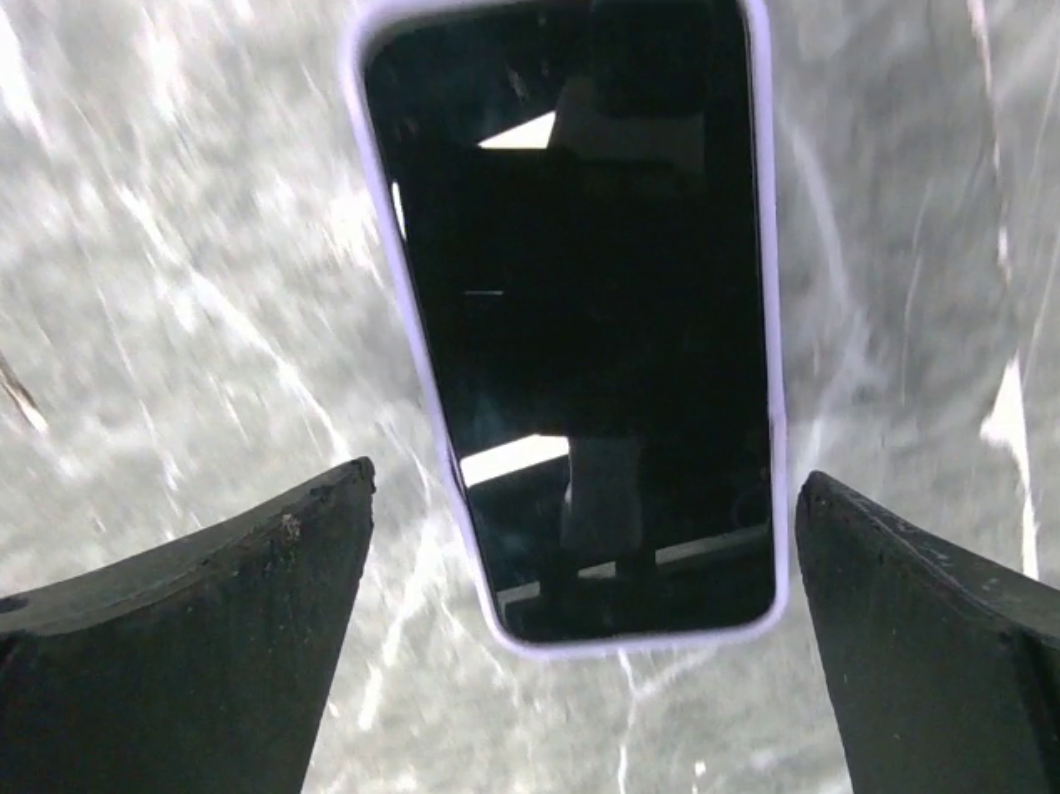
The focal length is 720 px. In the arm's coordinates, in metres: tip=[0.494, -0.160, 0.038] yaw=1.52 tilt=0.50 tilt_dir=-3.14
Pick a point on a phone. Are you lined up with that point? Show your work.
Phone: pixel (564, 112)
Spot straight below the gripper: (588, 448)
Error right in the picture ~ -0.005 m
Error up in the picture ~ 0.071 m
Picture right, in the arm's axes = (cos(yaw), sin(yaw)) = (cos(1.52), sin(1.52)) = (0.051, 0.999)
Picture up, in the arm's axes = (-sin(yaw), cos(yaw)) = (-0.999, 0.051)
Move = error right * picture right + error up * picture up = -0.005 * (0.051, 0.999) + 0.071 * (-0.999, 0.051) = (-0.071, -0.001) m
Target = tip + move = (0.494, -0.160) + (-0.071, -0.001) = (0.423, -0.161) m
Distance to move = sqrt((-0.071)**2 + (-0.001)**2) = 0.071 m
Lined up (within 0.02 m)? 0.071 >= 0.02, so no
